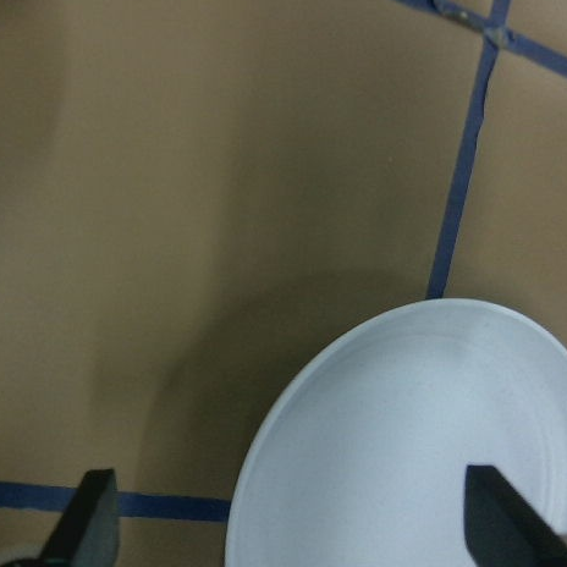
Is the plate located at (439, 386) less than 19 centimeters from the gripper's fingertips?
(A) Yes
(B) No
A
